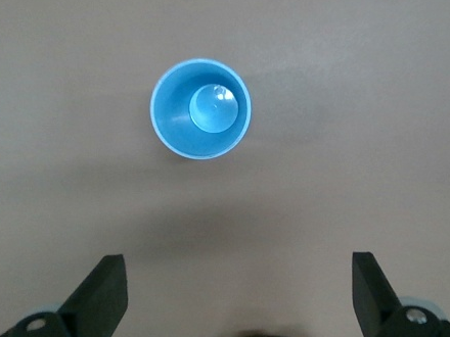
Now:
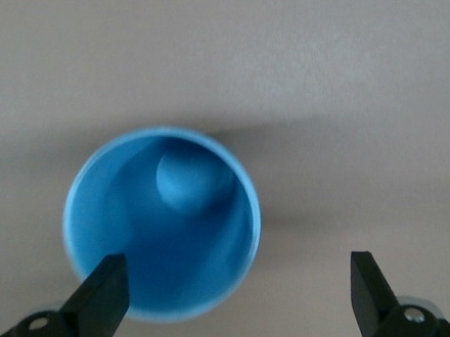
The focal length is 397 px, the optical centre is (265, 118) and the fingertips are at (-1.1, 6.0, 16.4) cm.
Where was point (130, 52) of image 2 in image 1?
[171, 30]
